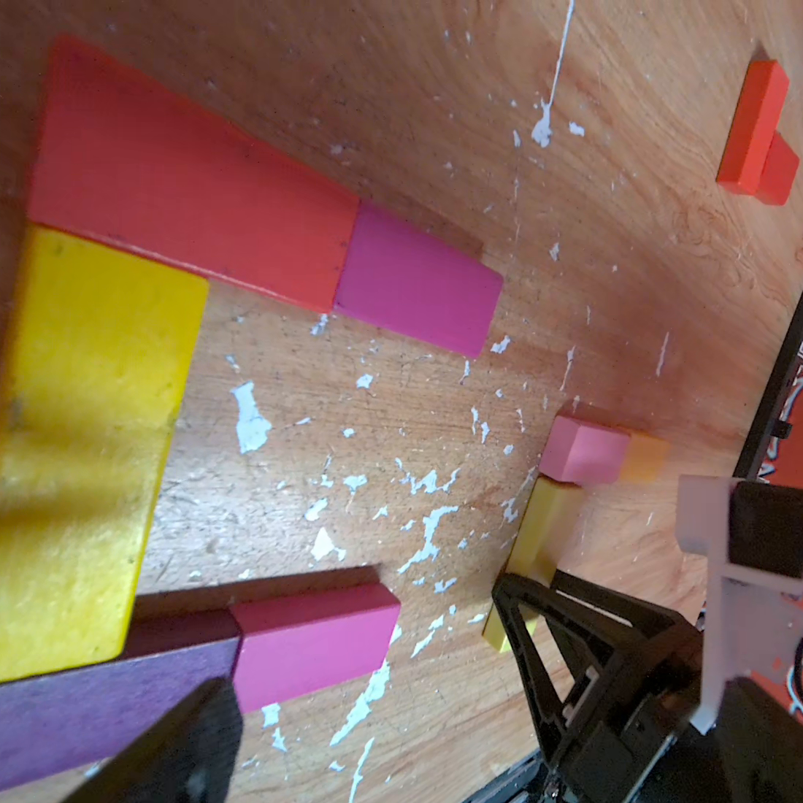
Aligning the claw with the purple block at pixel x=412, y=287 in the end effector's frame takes 0.7 inches to the left and 2.2 inches up.
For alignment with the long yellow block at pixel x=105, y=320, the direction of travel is left.
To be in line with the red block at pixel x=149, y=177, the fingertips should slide 2.5 inches to the left.
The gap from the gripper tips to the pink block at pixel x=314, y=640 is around 3.4 inches.
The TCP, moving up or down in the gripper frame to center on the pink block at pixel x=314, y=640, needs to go 1.8 inches down.
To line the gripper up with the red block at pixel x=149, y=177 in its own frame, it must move 3.3 inches up.
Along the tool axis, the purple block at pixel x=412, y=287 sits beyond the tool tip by 3.3 inches.
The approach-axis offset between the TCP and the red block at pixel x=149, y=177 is 1.6 inches.
